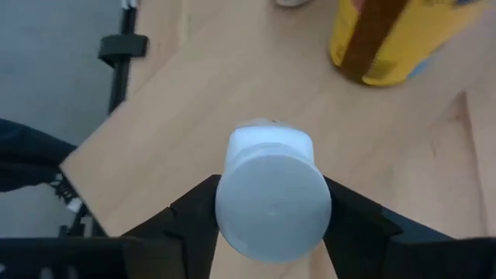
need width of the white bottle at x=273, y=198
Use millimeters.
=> 37 mm
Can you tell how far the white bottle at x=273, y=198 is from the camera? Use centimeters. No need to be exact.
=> 8 cm
